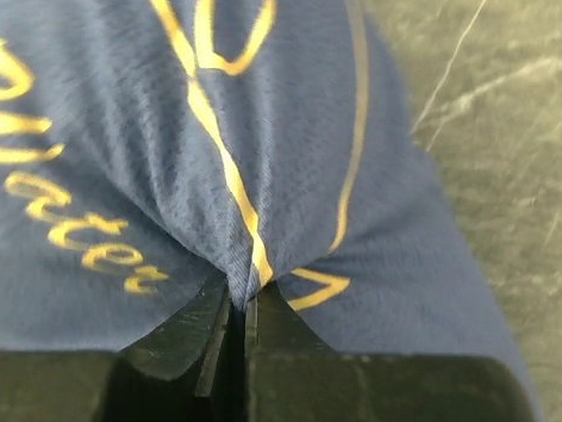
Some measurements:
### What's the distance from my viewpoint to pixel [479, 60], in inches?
I'd say 17.0 in.

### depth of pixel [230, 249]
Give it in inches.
Approximately 4.9 in.

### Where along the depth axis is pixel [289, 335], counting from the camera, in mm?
Close to 84 mm.

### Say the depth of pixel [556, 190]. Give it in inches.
I'd estimate 15.8 in.

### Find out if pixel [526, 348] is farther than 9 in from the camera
Yes

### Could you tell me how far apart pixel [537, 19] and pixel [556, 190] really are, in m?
It's about 0.154 m.

